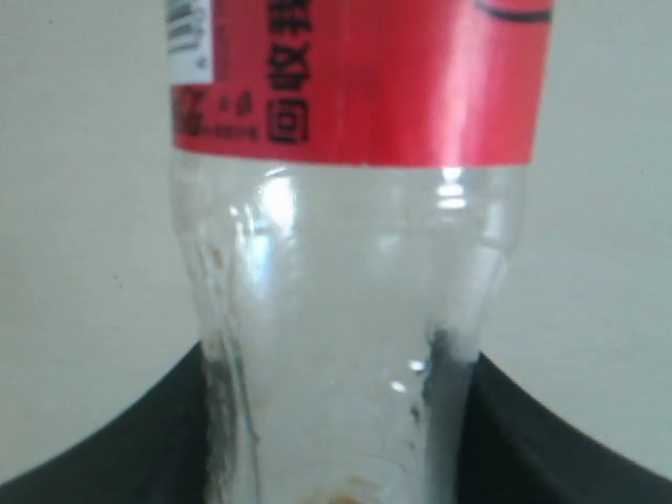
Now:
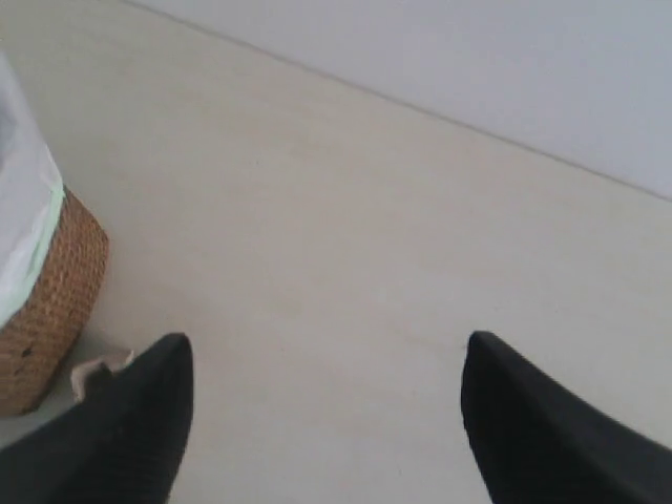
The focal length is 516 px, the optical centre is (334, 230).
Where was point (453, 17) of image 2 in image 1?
out of view
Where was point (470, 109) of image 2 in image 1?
out of view
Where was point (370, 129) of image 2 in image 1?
out of view
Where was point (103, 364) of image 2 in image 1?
out of view
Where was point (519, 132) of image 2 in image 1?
out of view
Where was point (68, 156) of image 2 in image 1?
out of view
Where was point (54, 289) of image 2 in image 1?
out of view
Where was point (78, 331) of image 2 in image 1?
out of view
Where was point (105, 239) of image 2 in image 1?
out of view
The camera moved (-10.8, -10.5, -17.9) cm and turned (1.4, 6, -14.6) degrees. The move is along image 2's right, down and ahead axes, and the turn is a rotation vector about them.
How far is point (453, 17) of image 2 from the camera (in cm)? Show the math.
In image 1: out of view, so can't triangulate
Depth ≈ 42.1 cm
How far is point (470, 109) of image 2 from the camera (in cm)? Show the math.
In image 1: out of view, so can't triangulate
Depth ≈ 52.4 cm
